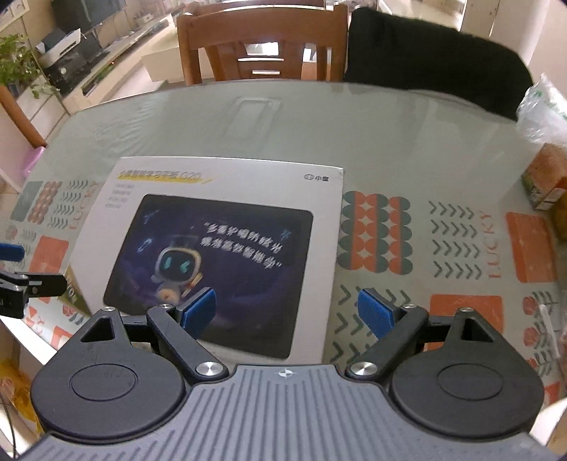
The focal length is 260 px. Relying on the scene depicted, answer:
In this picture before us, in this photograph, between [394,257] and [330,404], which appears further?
[394,257]

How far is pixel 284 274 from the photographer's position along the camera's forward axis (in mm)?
179

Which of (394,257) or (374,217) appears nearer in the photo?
(394,257)

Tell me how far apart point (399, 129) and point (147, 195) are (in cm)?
33.7

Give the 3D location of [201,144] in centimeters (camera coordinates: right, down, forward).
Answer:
(-12.5, -12.1, 35.2)

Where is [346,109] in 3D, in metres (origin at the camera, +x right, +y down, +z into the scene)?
(0.089, -0.182, 0.367)

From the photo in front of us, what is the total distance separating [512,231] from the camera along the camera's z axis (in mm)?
252

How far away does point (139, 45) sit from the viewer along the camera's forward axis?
6.976 feet

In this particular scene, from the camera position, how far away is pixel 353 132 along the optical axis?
341 millimetres

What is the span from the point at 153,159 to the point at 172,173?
3.9 centimetres

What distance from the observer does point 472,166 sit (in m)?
0.304

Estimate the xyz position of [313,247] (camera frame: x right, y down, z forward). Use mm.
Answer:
(18, 14, 187)

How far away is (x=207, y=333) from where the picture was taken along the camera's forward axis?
0.533ft

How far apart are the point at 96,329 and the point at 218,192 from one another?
16.3 centimetres

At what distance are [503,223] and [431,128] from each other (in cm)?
18.0

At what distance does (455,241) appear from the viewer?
0.255 meters

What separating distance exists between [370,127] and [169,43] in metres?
2.137

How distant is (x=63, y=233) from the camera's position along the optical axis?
30.0cm

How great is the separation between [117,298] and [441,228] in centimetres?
33.0

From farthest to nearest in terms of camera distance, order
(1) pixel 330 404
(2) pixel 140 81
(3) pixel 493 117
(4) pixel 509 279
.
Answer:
1. (2) pixel 140 81
2. (3) pixel 493 117
3. (4) pixel 509 279
4. (1) pixel 330 404

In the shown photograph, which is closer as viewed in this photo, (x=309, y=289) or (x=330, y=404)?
(x=330, y=404)

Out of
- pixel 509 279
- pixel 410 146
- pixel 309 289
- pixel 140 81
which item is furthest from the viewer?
pixel 140 81

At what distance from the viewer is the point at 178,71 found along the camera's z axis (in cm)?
173.7
